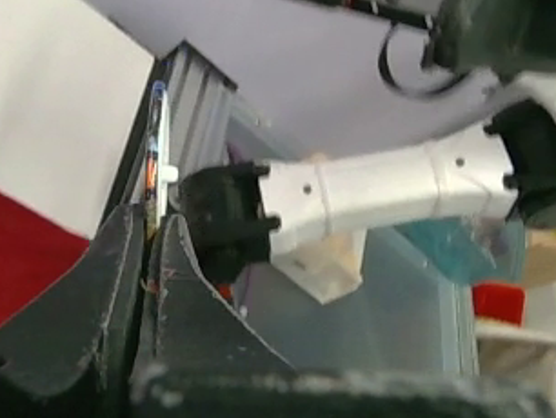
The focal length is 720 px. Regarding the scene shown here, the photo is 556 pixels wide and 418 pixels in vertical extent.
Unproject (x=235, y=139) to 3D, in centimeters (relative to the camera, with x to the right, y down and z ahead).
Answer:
(-5.2, -8.4, 85.0)

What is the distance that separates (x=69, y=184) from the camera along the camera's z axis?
632mm

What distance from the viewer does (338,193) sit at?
57.1 cm

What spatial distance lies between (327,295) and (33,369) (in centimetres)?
76.7

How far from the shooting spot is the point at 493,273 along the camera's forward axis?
1.08 m

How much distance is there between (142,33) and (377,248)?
0.42m

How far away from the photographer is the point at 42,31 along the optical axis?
0.68m

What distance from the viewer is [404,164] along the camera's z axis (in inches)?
22.65

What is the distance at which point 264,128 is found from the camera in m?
0.91

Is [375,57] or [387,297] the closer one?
[375,57]

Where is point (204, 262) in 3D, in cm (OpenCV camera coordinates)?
(-6.0, 4.2, 57.5)

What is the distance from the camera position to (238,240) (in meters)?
0.57

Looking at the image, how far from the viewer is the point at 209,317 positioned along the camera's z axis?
9.1 cm

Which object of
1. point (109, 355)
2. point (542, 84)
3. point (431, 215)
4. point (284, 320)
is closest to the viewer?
point (109, 355)

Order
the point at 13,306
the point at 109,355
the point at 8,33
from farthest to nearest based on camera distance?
the point at 8,33
the point at 13,306
the point at 109,355

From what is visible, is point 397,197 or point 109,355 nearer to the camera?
point 109,355

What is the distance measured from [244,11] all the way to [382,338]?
425 millimetres

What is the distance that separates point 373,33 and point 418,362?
0.42 metres

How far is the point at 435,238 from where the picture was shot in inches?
42.14

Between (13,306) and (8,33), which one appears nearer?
(13,306)

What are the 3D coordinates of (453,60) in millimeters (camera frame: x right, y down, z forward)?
(40, -35, 171)

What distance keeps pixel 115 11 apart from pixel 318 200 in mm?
395

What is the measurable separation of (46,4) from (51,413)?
0.73 meters
